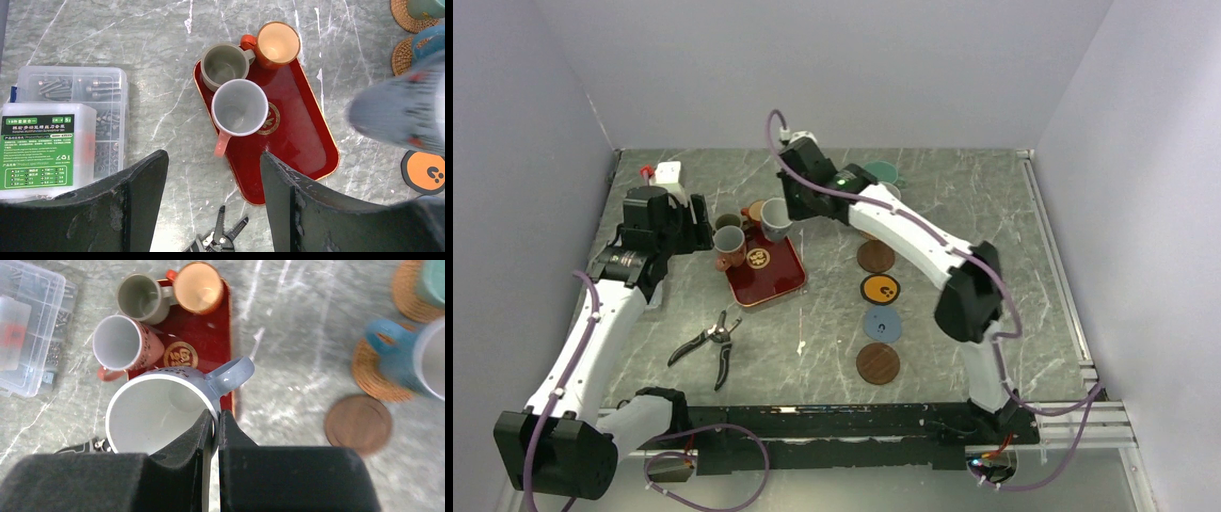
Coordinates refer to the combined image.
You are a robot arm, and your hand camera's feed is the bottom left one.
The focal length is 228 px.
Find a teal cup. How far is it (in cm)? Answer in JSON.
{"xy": [433, 281], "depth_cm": 27.5}
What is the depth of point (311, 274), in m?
0.33
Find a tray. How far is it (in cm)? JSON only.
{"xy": [223, 323], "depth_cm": 34.6}
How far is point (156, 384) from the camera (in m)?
0.17
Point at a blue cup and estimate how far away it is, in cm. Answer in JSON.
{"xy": [414, 357], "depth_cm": 21.2}
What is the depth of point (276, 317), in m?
0.34
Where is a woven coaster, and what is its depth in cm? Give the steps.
Location: (367, 383)
Edge pixels: (353, 353), (397, 401)
Apparent size = √((397 − 353)² + (401 − 353)²) = 65 px
True size ≈ 8.9 cm
Depth = focal length × true size / apparent size = 228 × 8.9 / 65 = 31.2 cm
